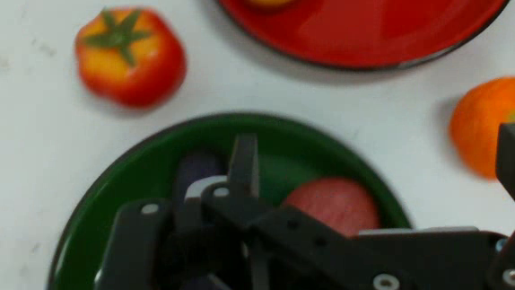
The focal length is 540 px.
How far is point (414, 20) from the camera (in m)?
0.399
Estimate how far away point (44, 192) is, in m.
0.367
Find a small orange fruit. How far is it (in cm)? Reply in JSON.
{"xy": [507, 100], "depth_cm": 32.3}
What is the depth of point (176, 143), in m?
0.347
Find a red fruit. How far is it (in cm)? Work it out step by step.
Location: (339, 203)
Opposite edges: (303, 185), (379, 223)
Size in the image = √((379 − 303)² + (223 − 185)²) = 85 px
Physical size ≈ 4.8 cm
Distance = focal length × physical size / size in the image = 540 × 4.8 / 85 = 30.5 cm
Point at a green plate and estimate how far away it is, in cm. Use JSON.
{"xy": [298, 153], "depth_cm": 34.8}
